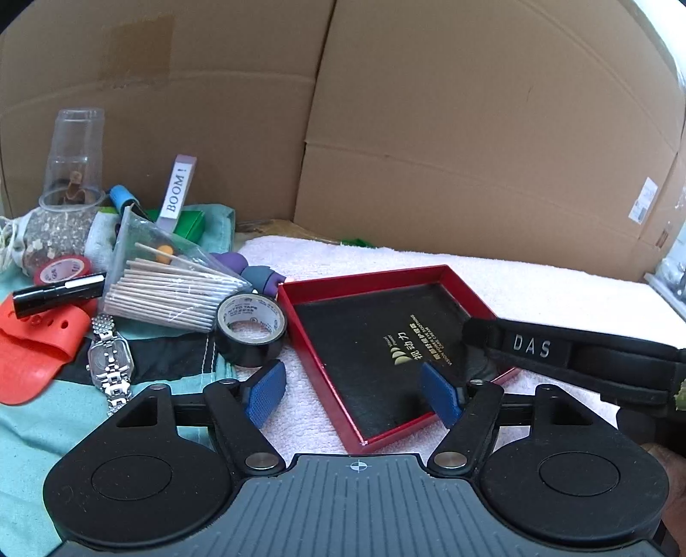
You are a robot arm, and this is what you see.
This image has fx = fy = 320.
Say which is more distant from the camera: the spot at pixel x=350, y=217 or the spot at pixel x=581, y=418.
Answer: The spot at pixel x=350, y=217.
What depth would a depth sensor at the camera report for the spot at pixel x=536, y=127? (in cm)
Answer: 25.9 cm.
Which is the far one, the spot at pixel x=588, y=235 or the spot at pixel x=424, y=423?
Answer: The spot at pixel x=588, y=235.
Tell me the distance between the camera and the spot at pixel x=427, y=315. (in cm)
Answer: 19.6 cm.
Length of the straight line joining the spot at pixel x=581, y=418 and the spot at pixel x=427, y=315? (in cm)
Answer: 13.4 cm.
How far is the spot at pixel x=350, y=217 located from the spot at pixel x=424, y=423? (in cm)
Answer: 20.5 cm.
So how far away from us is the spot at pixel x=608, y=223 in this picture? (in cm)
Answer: 36.0 cm.
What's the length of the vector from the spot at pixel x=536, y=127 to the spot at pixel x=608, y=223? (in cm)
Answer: 22.6 cm.
